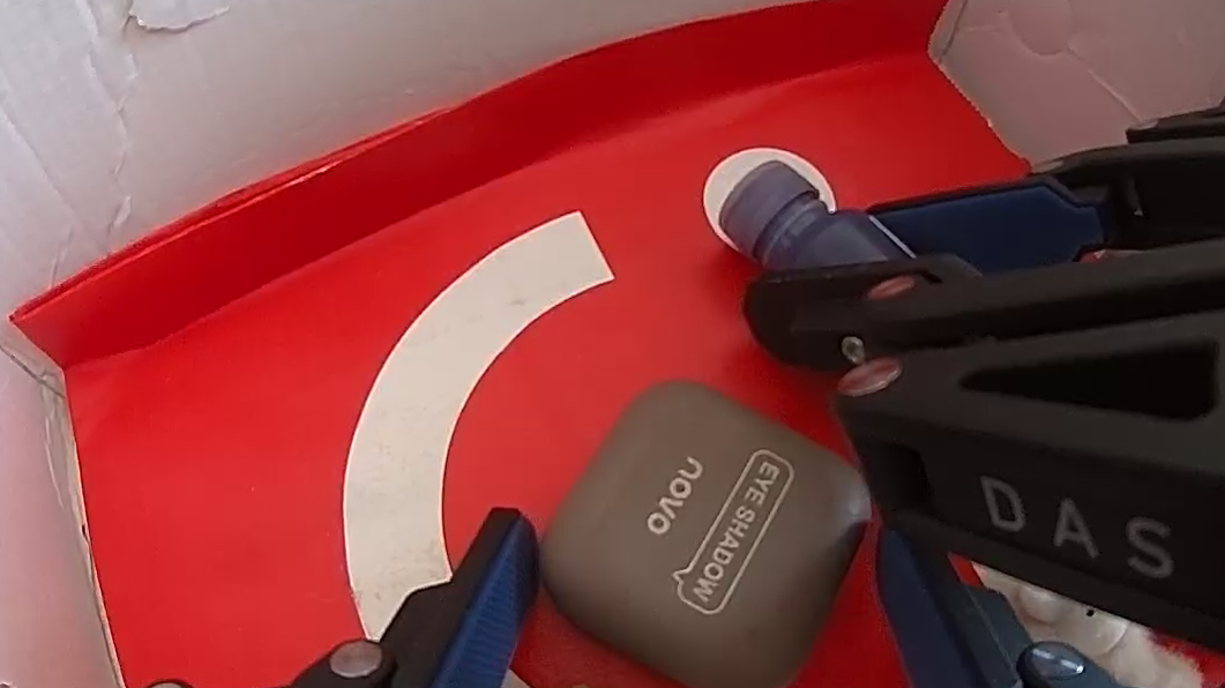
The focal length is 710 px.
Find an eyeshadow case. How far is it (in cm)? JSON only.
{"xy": [704, 541], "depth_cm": 10.8}
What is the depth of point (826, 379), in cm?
14.7
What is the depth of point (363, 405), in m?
0.131
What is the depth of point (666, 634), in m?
0.101
